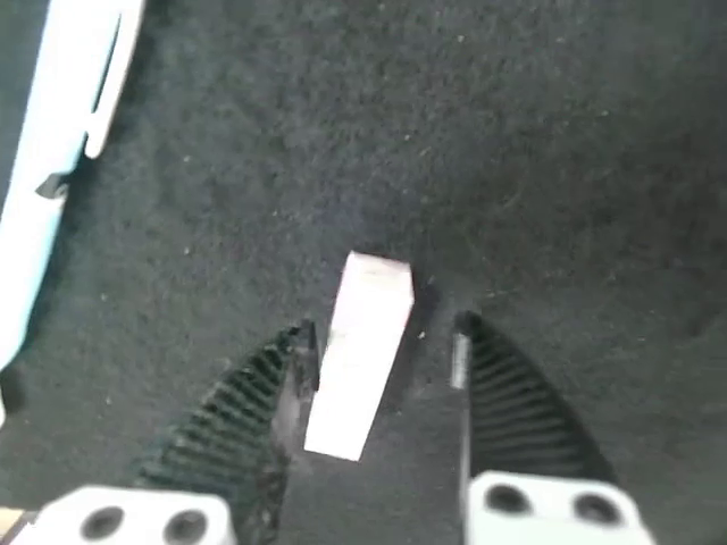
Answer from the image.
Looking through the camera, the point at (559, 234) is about 12 cm away.
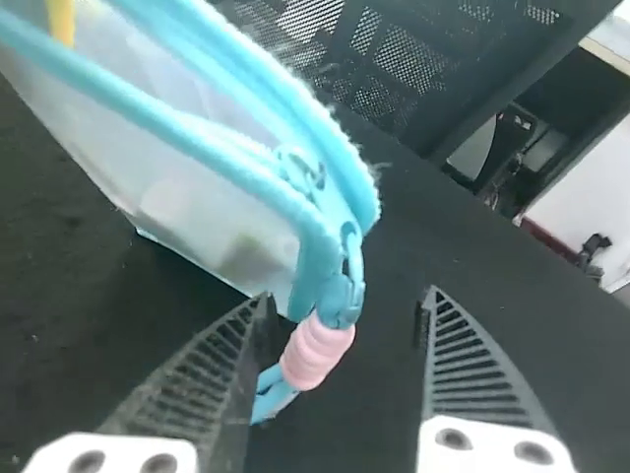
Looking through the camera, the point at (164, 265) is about 27 cm away.
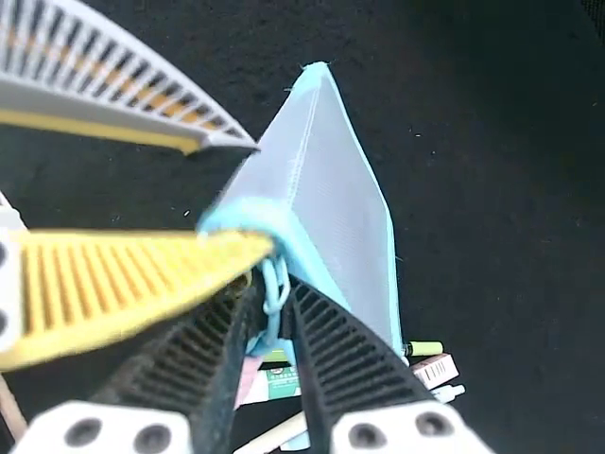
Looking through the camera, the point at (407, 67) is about 35 cm away.
